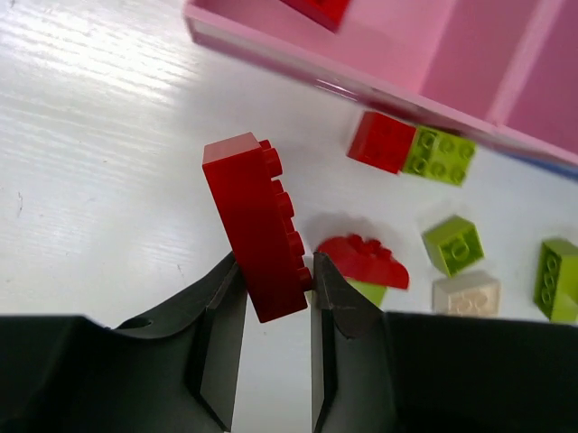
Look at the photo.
(1) Is it more than 10 cm from the camera to pixel (455, 306)? Yes or no?
Solution: Yes
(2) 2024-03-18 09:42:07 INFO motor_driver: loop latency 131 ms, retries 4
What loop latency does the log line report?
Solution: The log line reports a loop latency of 131 ms.
(3) In this picture, how far from the camera is the pink container at (397, 54)? Roughly is fine.
Solution: It's about 22 cm away.
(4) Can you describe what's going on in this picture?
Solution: A black gripper is holding a long red toy brick above a pale, light-coloured surface. Several red, lime green and whitish bricks lie on the surface to the right. A pink container at the top right has a red brick inside it.
(5) Is pixel (362, 247) or is the long red lego at (257, 225) the farther one from the camera?
Solution: Pixel (362, 247) is deeper.
(6) Check: pixel (196, 44) nearer than 30 cm to camera? Yes or no?
Solution: Yes
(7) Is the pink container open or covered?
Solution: The pink container is open at the top.
